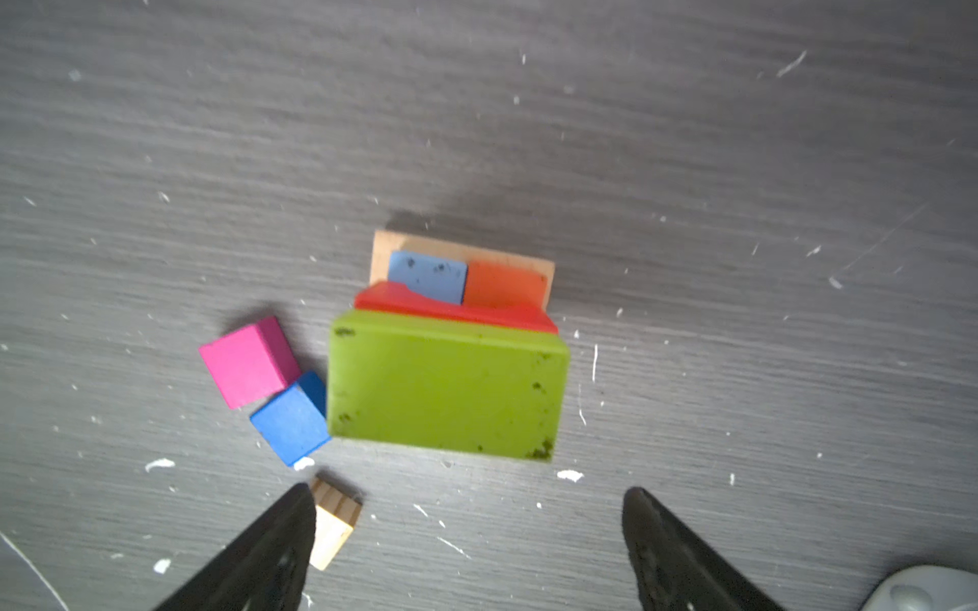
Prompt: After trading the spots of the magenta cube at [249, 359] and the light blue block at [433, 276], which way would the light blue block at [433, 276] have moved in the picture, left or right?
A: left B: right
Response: A

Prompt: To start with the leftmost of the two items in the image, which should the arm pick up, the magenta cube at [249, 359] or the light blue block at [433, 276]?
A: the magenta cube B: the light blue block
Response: A

